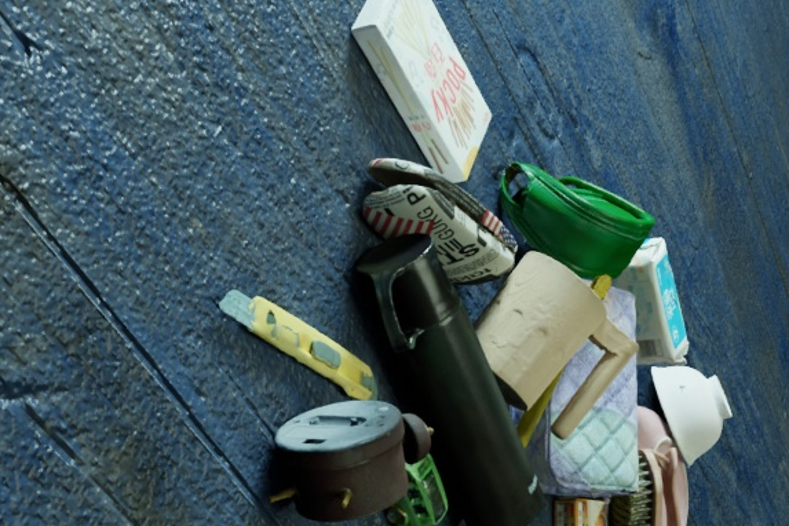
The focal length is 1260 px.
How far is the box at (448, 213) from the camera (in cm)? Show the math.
Edges: (367, 170), (515, 263)
True span ≈ 13.4 cm
Span in pixels = √((515 − 367)² + (263 − 170)²) = 175 px
Depth = focal length × true span / span in pixels = 1260 × 13.4 / 175 = 96.5 cm
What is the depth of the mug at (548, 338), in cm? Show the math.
Edges: (616, 323), (521, 440)
True span ≈ 12.3 cm
Span in pixels = √((616 − 521)² + (440 − 323)²) = 151 px
Depth = focal length × true span / span in pixels = 1260 × 12.3 / 151 = 102.6 cm
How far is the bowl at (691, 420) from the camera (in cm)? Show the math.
Edges: (654, 366), (692, 464)
True span ≈ 11.7 cm
Span in pixels = √((692 − 654)² + (464 − 366)²) = 105 px
Depth = focal length × true span / span in pixels = 1260 × 11.7 / 105 = 140.4 cm
